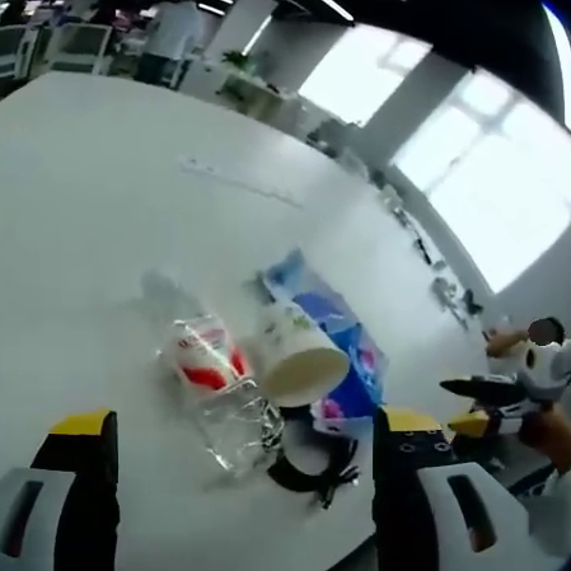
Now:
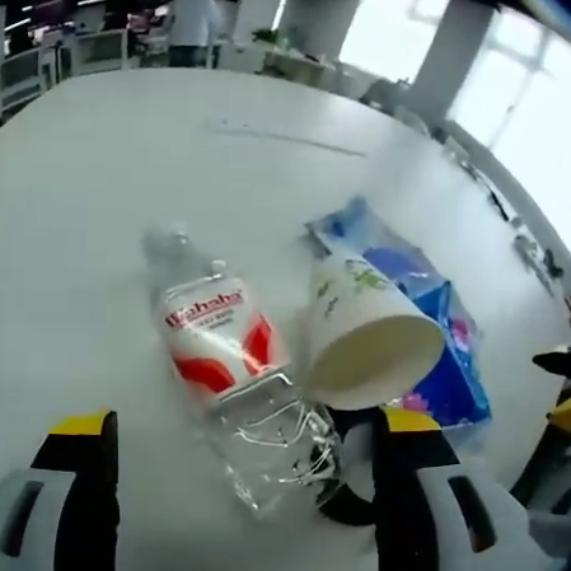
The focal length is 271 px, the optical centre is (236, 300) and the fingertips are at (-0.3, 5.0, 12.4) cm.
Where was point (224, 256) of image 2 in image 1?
[195, 291]
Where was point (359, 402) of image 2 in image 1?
[294, 402]
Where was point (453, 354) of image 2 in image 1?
[359, 374]
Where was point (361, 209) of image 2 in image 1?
[297, 260]
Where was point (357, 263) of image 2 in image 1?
[295, 311]
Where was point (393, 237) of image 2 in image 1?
[321, 283]
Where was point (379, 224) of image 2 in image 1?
[311, 273]
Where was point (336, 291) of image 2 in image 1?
[280, 330]
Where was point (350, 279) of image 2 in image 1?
[289, 322]
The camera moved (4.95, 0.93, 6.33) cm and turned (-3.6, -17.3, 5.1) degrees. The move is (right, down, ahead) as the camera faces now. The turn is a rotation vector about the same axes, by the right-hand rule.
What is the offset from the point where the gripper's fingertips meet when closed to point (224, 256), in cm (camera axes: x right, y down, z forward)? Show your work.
Same point in image 1: (195, 291)
Lens distortion: small
Without the rotation = (195, 291) rotated by (3.6, 17.3, -5.1) degrees = (276, 274)
Shift in x = 276 − 224 = 52 px
Pixels from centre = 276 − 236 = 40 px
Depth = (focal length × move right − pixels from centre × move ahead) / shift = (271 × 4.95 − 40 × 6.33) / 52 = (1341.45 − 253.2) / 52 = 1088.25 / 52 = 20.9 cm
Right of the camera = (x − centre x) × depth / focal length = (224 − 236) × 20.9 / 271 = -0.9 cm
Down from the camera = (y − centre y) × depth / focal length = (256 − 300) × 20.9 / 271 = -3.4 cm
Offset = (right, down, depth) − fingertips = (-0.9, -3.4, 20.9) − (-0.3, 5.0, 12.4) = (-0.6, -8.4, 8.5) cm
Would the fingertips close on that exact spot? no
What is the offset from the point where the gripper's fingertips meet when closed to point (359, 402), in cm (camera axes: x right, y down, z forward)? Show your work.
Same point in image 1: (294, 402)
Lens distortion: too large to triangulate
Estimated depth ≈ 13.3 cm
Right of the camera ≈ 6.9 cm
Down from the camera ≈ 5.7 cm
Offset = (right, down, depth) − fingertips = (6.9, 5.7, 13.3) − (-0.3, 5.0, 12.4) = (7.2, 0.7, 0.9) cm
Would the fingertips close on that exact spot? no
